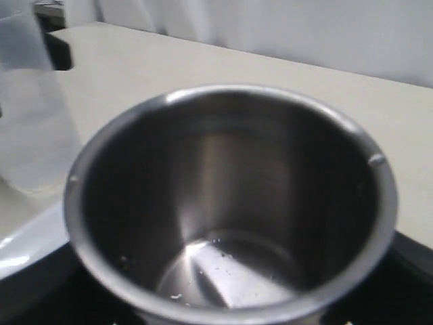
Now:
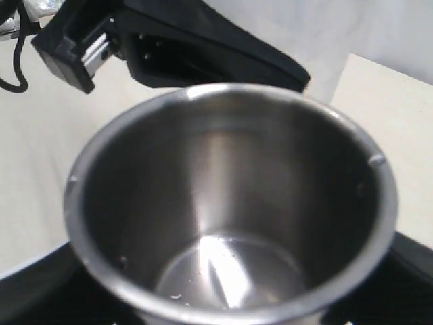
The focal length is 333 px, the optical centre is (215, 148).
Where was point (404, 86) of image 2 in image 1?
[283, 67]
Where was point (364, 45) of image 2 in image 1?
[244, 41]
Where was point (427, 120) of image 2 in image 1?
[305, 87]
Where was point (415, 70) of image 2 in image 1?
[288, 55]
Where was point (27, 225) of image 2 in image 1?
out of view
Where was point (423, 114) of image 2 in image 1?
[301, 84]
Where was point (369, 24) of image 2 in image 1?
[245, 23]
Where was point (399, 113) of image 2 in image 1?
[283, 86]
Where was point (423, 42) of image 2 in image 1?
[288, 30]
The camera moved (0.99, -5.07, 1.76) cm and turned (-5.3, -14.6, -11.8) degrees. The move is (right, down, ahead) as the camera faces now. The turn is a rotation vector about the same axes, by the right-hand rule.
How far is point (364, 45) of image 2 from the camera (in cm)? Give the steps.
In image 1: (244, 41)
Lens distortion: small
Corrected for the turn = (244, 41) rotated by (5.3, 14.6, 11.8) degrees = (363, 16)
Shift in y = 16 − 45 = -29 px
Pixels from centre = 16 − 148 = -132 px
Depth = (focal length × move down − pixels from centre × move ahead) ÷ shift = (333 × (-5.07) − (-132) × 1.76) ÷ (-29) = (-1688.31 − (-232.32)) ÷ (-29) = -1455.99 ÷ (-29) = 50.2 cm
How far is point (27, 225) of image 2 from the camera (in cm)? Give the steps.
In image 1: out of view, so can't triangulate
Depth ≈ 27.0 cm
